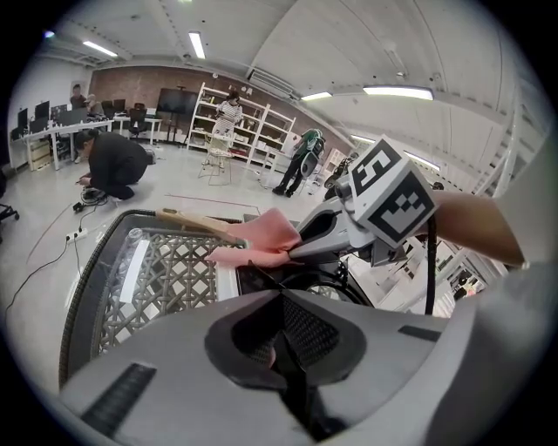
[request] Which object has the greater depth, the surface at x=316, y=199 or the surface at x=330, y=247?
[reply] The surface at x=316, y=199
[request] Depth to the surface at x=225, y=260, please. Roughly is fine.
[reply] 6 inches
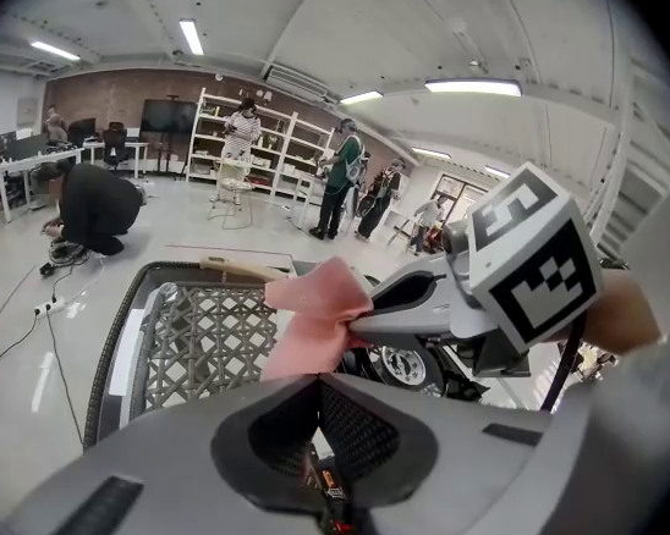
[request] Which object has the greater depth, the surface at x=281, y=321 or the surface at x=180, y=185?
[reply] The surface at x=180, y=185
[request] Depth to the surface at x=184, y=205, please. Roughly is fine.
[reply] 81 inches
